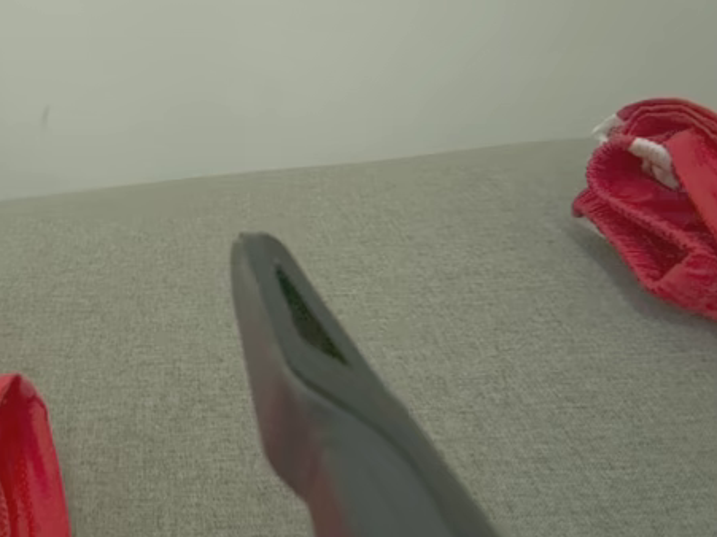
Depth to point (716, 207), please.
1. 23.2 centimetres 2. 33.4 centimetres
2
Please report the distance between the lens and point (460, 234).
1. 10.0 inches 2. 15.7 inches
2
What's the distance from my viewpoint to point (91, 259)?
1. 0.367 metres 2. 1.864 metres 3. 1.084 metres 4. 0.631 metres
1
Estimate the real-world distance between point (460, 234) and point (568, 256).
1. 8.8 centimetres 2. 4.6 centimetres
2
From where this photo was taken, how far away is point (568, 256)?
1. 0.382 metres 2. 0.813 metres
1
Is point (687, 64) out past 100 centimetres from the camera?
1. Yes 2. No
2
